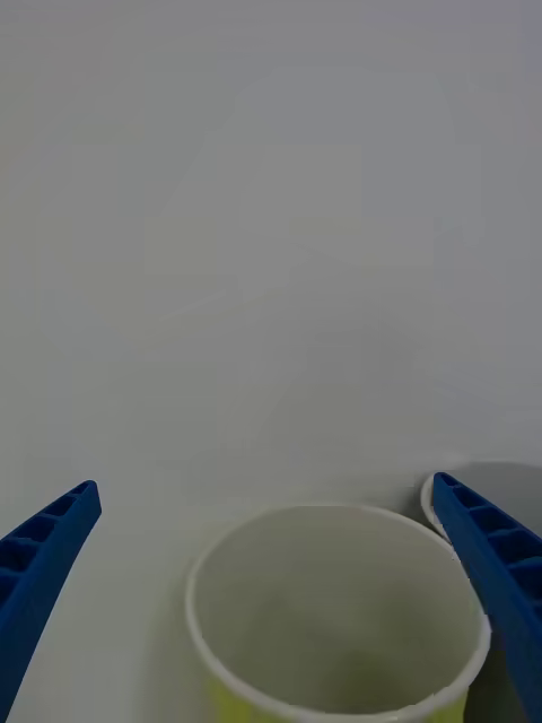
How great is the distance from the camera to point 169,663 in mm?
405

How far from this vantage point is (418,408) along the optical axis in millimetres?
448

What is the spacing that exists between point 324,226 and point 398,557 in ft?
0.948

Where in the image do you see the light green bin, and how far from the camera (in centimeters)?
(338, 610), 39.2 centimeters

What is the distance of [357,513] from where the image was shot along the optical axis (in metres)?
0.399

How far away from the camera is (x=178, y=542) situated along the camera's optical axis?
0.383 metres

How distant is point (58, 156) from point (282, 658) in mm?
455

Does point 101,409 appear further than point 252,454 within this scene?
No

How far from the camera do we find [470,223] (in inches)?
16.72

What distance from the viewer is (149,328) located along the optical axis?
35.5 cm

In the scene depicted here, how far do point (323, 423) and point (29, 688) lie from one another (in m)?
0.330

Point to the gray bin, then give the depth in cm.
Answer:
(501,480), 48.3 cm

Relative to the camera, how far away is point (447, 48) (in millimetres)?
383

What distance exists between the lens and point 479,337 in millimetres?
456

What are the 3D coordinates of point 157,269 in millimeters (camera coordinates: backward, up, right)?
(-353, 75, -89)

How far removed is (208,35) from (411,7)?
0.578 ft

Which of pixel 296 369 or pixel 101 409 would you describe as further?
pixel 296 369

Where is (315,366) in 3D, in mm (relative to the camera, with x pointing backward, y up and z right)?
(-399, -3, 41)
